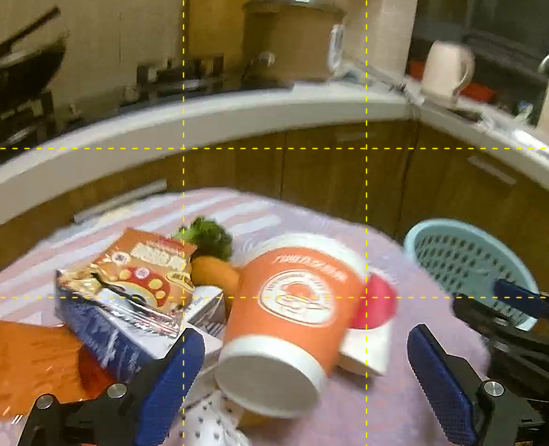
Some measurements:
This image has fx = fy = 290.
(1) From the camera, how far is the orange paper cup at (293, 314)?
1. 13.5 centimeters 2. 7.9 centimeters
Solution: 1.
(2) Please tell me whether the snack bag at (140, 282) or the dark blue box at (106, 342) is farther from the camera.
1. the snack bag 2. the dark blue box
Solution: 1.
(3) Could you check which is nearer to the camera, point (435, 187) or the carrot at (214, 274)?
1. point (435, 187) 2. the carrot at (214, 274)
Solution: 2.
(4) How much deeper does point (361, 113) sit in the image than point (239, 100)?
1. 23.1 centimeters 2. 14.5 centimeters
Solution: 2.
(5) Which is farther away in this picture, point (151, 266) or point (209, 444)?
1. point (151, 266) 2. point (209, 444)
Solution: 1.
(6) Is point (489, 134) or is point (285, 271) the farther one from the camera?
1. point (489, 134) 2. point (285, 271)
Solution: 1.
